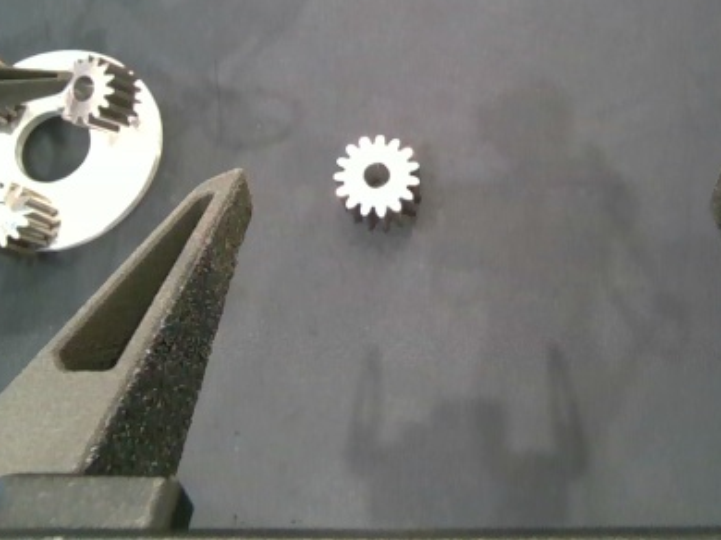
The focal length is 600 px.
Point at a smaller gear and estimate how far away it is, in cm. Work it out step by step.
Pixel: (104, 87)
Opposite edges: (99, 128), (106, 60)
Size in the image = √((106 − 99)² + (128 − 60)²) = 68 px
Real size ≈ 4.2 cm
Depth = focal length × real size / size in the image = 600 × 4.2 / 68 = 37.1 cm
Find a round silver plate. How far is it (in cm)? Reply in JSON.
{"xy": [95, 196], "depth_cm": 37.7}
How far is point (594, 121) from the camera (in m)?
0.39
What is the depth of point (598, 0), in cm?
41.2
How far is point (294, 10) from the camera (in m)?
0.42
